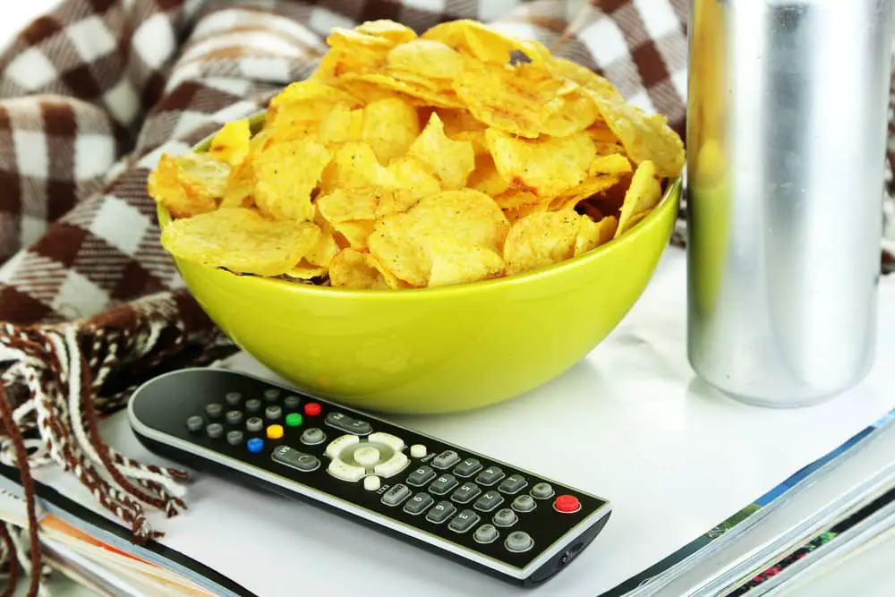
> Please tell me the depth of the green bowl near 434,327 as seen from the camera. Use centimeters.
Depth: 55.3 centimeters.
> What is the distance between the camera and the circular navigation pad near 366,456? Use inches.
The depth is 21.6 inches.
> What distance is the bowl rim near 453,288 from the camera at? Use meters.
0.545 meters or so.
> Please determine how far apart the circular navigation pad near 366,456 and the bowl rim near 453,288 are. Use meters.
It's about 0.062 meters.
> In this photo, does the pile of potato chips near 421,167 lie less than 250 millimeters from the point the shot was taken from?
no
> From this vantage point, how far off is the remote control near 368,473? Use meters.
About 0.545 meters.
